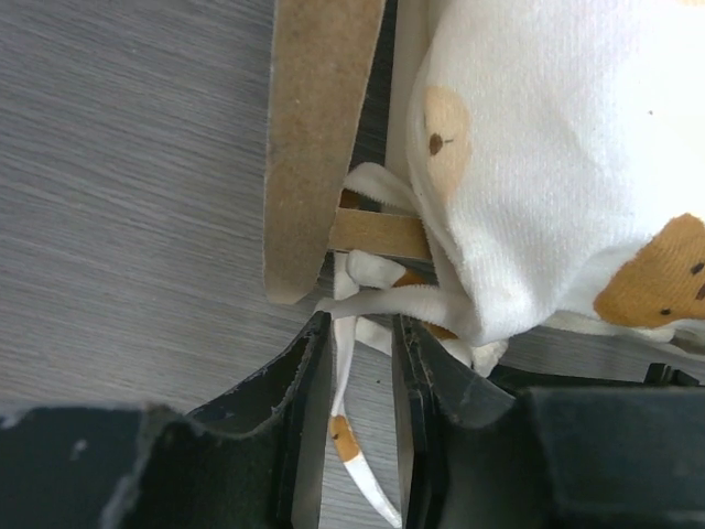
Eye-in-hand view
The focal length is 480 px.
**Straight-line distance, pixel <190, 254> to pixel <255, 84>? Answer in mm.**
Approximately 101 millimetres.

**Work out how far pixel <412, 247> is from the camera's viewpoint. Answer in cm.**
Approximately 14.3 centimetres.

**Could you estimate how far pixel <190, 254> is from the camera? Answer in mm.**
Approximately 253 millimetres.

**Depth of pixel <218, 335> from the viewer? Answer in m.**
Approximately 0.251 metres.

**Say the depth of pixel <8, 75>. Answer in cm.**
Approximately 24.9 centimetres.

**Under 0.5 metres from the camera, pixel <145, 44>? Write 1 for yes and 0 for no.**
1

